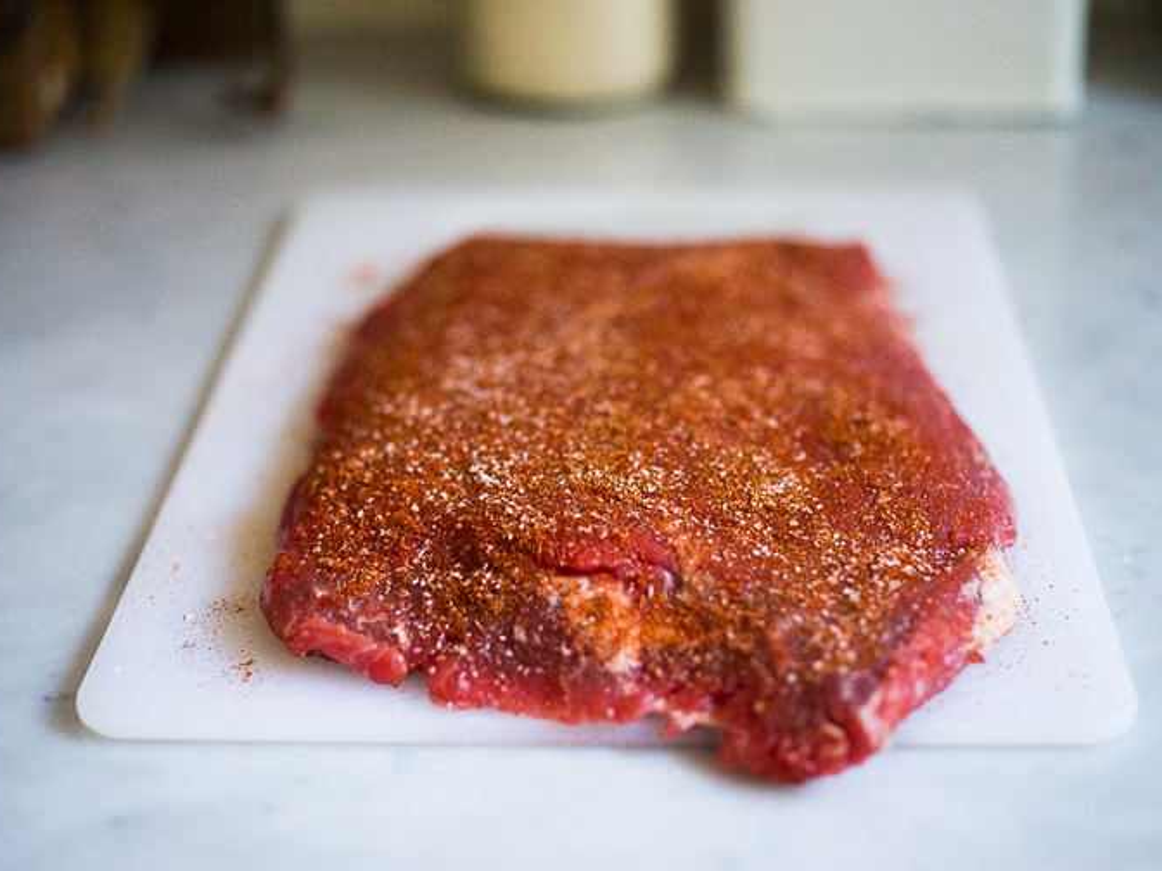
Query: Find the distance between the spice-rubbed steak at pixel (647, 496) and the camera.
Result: 54.5 cm
